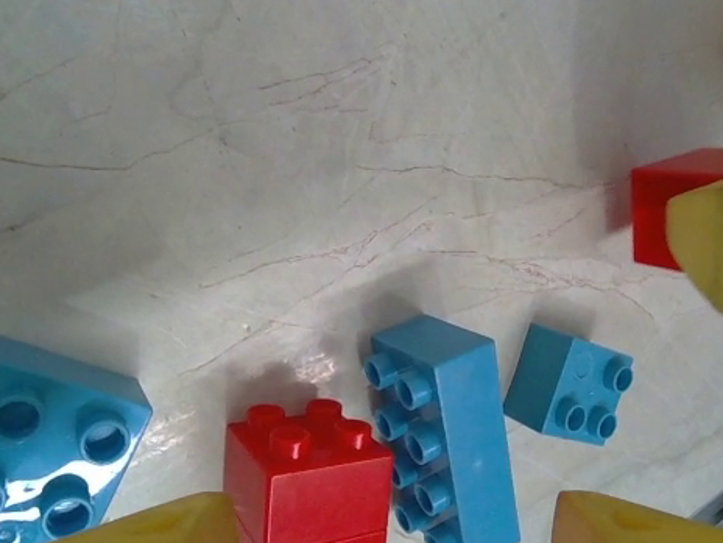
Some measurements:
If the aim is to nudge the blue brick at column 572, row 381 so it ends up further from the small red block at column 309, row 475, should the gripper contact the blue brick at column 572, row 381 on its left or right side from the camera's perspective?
left
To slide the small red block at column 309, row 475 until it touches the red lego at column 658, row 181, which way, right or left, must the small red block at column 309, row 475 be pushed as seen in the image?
right
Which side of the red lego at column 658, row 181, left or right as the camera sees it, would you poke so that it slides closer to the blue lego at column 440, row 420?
right
